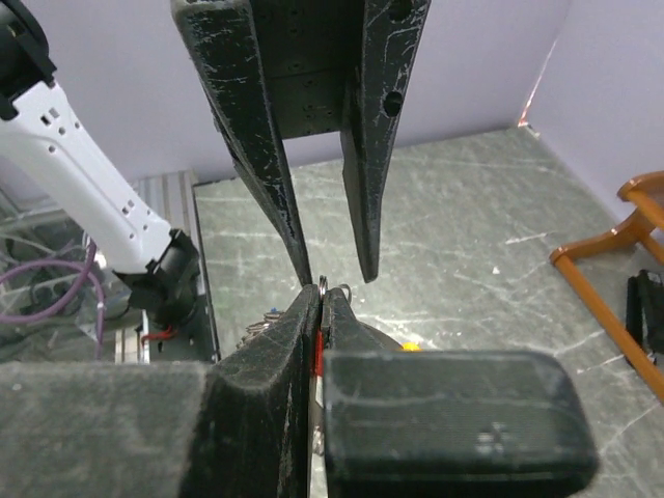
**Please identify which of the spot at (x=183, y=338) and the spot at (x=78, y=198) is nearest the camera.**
spot at (x=78, y=198)

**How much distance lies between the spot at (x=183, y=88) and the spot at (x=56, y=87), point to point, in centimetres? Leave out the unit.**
31.2

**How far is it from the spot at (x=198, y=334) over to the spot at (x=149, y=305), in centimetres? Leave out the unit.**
9.3

